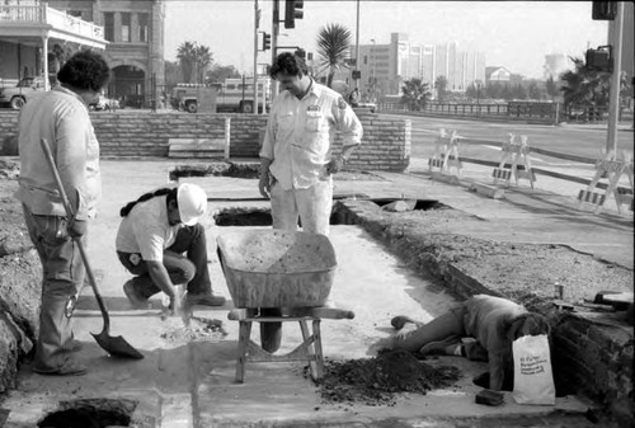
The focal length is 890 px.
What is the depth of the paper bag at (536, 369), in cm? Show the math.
Endpoints: (533, 335), (534, 405)
Real size ≈ 38.9 cm
Apparent size = sqrt((534 - 533)^2 + (405 - 335)^2) = 70 px
Depth = focal length * real size / apparent size = 890 * 38.9 / 70 = 494.6 cm
